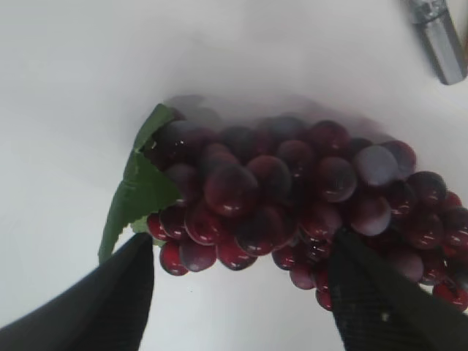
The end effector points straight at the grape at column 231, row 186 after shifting 0.3 centimeters left and 2.4 centimeters up.
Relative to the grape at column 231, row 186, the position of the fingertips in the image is lower.
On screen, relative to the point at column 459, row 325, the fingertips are higher.
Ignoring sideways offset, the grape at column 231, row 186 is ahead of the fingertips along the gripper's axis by 0.5 centimeters.
